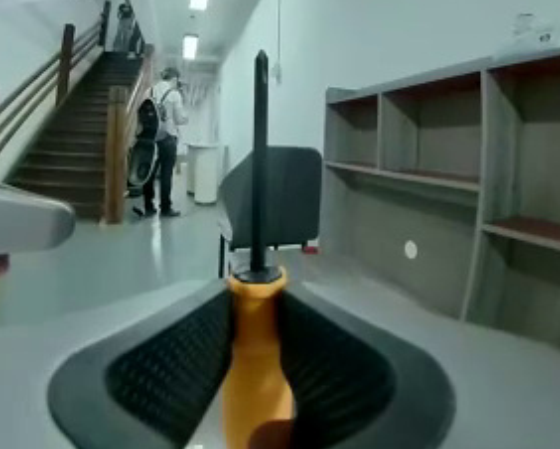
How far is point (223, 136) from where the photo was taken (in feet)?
12.42

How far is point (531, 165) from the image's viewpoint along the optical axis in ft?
1.56

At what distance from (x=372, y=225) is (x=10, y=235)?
97.9 centimetres

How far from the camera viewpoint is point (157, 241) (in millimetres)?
2320

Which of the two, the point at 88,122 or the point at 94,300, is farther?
the point at 88,122

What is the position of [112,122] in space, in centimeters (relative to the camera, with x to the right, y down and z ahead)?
(-152.4, -85.8, 234.6)

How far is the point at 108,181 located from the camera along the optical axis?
2494mm

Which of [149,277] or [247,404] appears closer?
[247,404]

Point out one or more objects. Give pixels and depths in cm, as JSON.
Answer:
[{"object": "screwdriver", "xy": [259, 378], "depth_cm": 11.8}]

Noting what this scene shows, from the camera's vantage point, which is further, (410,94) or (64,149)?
(64,149)

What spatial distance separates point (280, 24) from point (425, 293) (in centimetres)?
177.6

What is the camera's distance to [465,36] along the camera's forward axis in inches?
21.49

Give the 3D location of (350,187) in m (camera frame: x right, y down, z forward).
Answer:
(0.254, -0.126, 1.065)

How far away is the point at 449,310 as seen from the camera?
70.9cm

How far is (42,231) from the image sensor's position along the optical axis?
0.405ft

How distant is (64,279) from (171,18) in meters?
3.45

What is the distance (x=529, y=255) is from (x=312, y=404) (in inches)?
24.33

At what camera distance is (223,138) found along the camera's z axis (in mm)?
3788
